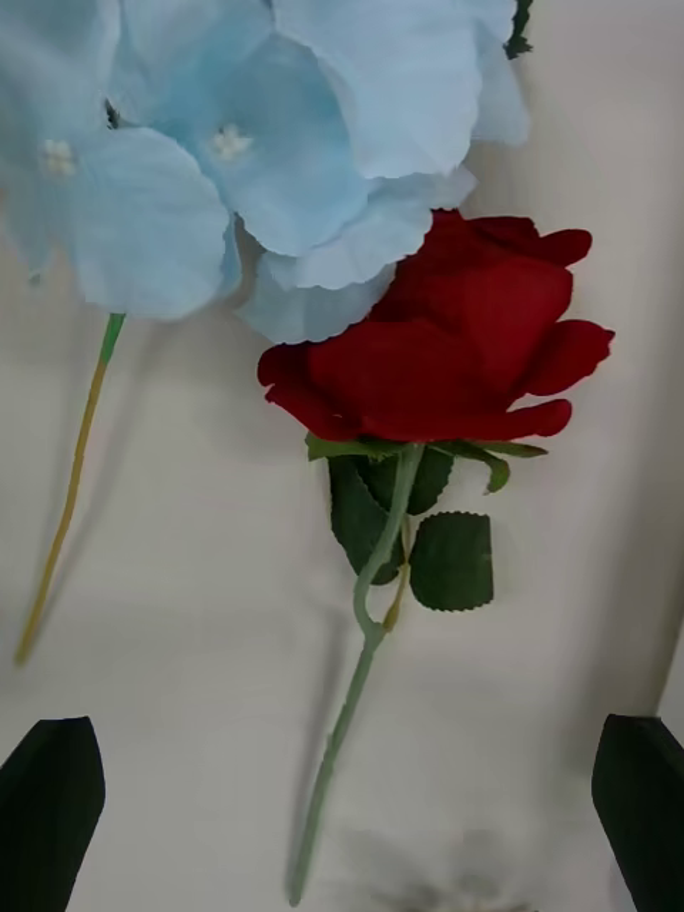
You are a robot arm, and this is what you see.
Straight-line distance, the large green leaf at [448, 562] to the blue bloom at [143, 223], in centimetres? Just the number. 13.3
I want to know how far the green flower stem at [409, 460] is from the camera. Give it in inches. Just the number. 6.7
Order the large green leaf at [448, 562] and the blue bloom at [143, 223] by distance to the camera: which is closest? blue bloom
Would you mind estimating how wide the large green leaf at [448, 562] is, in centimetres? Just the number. 2.8
